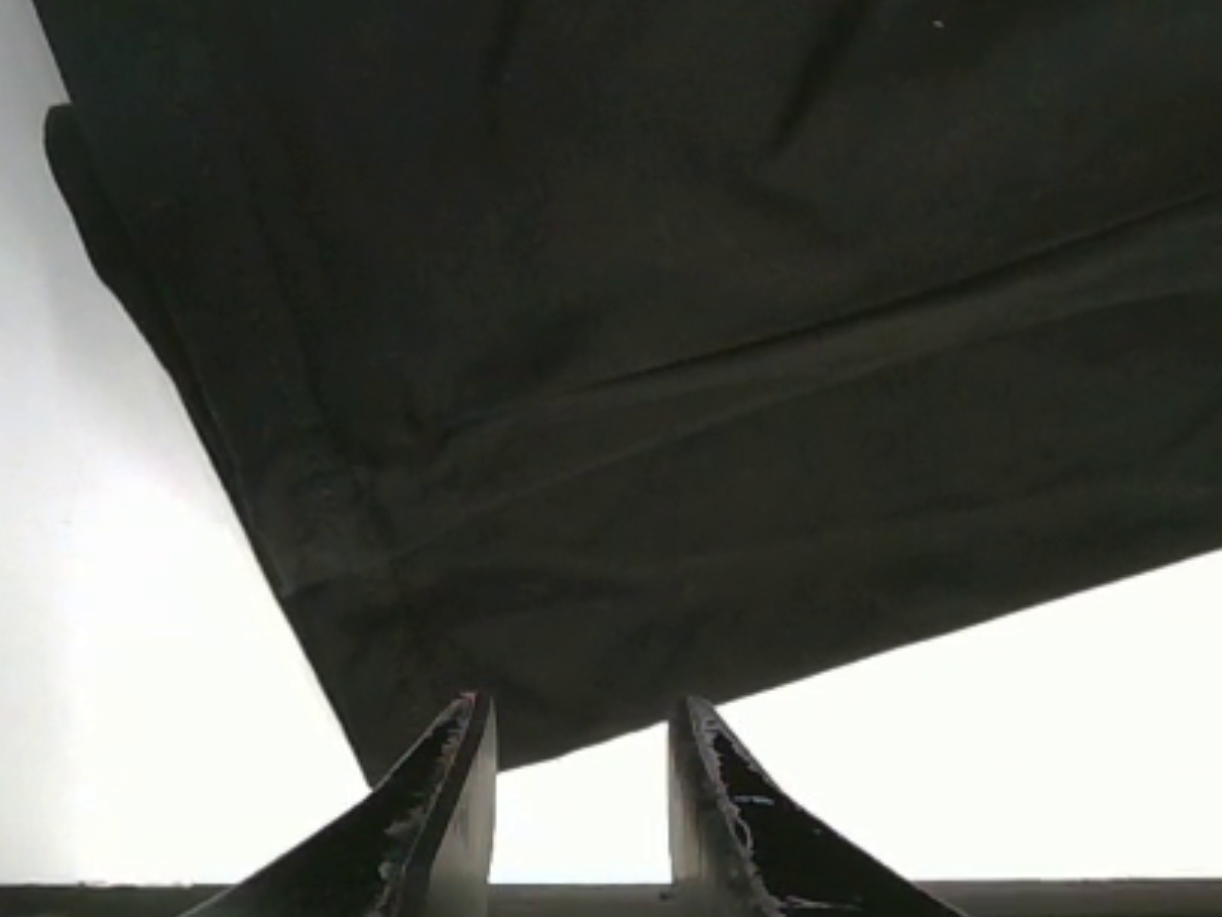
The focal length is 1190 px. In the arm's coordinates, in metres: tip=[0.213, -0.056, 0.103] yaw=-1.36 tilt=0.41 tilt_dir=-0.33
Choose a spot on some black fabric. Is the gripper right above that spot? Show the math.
Black fabric: at (685, 270)
Spot straight below the gripper: (478, 451)
Error right in the picture ~ 0.039 m
Error up in the picture ~ 0.033 m
Picture right, in the arm's axes = (cos(yaw), sin(yaw)) = (cos(-1.36), sin(-1.36)) = (0.209, -0.978)
Picture up, in the arm's axes = (-sin(yaw), cos(yaw)) = (0.978, 0.209)
Move = error right * picture right + error up * picture up = 0.039 * (0.209, -0.978) + 0.033 * (0.978, 0.209) = (0.040, -0.031) m
Target = tip + move = (0.213, -0.056) + (0.040, -0.031) = (0.253, -0.087) m
Length of the move = sqrt(0.040**2 + (-0.031)**2) = 0.051 m
Lined up (within 0.02 m)? 0.051 >= 0.02, so no
